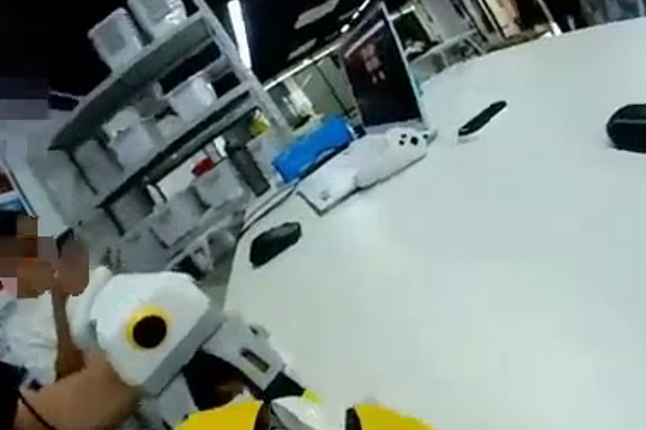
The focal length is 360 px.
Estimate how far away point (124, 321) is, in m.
0.178
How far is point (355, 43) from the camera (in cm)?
72.1
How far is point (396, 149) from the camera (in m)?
0.544
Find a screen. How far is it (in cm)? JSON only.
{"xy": [377, 67], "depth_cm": 66.3}
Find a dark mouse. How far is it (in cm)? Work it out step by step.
Pixel: (275, 242)
Edges: (249, 258), (299, 224)
Size in the image = √((299 − 249)² + (258 − 224)²) = 60 px
Physical size ≈ 9.5 cm
Depth = focal length × physical size ÷ size in the image = 360 × 9.5 ÷ 60 = 57.0 cm
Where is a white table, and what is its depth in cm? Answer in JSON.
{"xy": [549, 298], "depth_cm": 18.2}
